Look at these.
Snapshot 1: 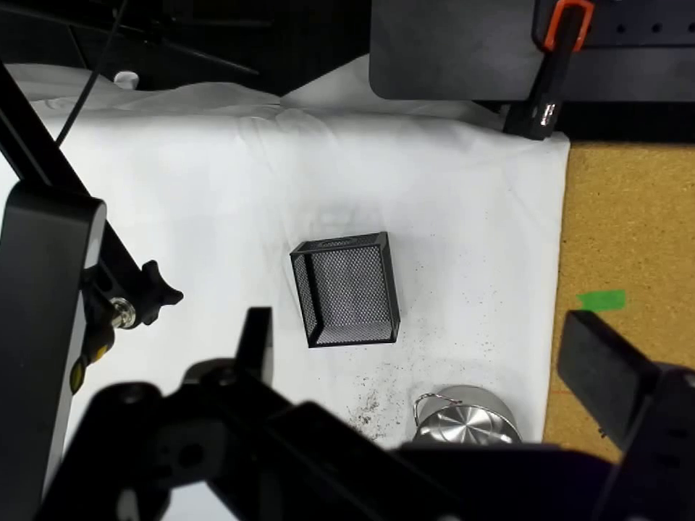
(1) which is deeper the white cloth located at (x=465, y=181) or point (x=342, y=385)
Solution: point (x=342, y=385)
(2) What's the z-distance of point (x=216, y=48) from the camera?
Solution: 137.6 centimeters
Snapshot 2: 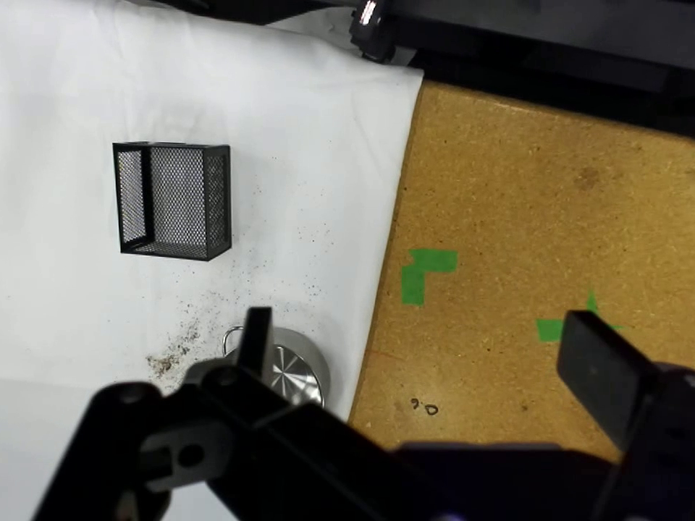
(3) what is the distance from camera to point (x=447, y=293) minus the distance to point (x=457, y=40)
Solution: 9.1 centimeters
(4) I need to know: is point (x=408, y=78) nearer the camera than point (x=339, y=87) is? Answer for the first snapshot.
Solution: yep
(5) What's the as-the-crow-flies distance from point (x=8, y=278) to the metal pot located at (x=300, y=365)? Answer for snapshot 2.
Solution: 40.1 centimeters
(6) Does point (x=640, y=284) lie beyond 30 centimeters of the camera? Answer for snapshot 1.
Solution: yep
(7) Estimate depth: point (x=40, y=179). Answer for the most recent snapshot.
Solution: 61.0 centimeters
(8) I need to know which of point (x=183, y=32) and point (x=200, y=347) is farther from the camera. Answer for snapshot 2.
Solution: point (x=200, y=347)
